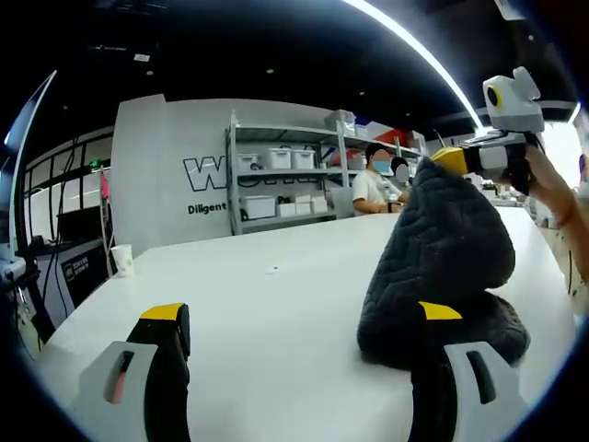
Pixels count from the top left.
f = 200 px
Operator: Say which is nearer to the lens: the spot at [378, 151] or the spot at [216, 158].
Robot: the spot at [378, 151]
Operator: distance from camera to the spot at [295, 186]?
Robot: 2.99 metres
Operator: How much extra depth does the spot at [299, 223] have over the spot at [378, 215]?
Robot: 1.61 metres
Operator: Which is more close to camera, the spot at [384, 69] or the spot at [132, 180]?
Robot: the spot at [132, 180]
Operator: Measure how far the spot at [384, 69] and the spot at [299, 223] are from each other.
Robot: 2.78 metres
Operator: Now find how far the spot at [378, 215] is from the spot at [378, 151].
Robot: 0.67 metres
